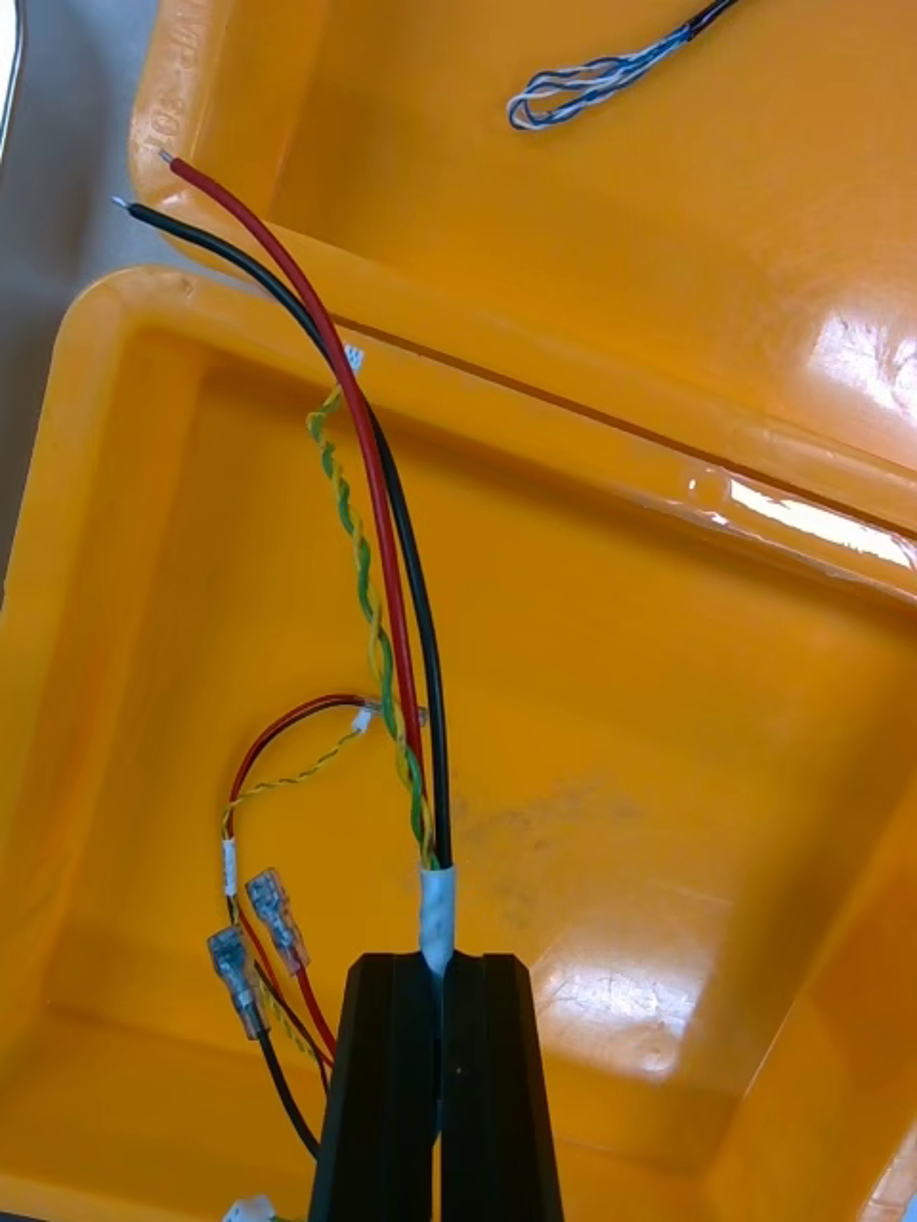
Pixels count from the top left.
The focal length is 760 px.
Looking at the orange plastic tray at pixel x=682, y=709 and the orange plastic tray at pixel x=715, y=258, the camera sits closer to the orange plastic tray at pixel x=715, y=258.
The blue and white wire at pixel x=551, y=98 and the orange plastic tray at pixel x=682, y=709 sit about 212 millimeters from each other.
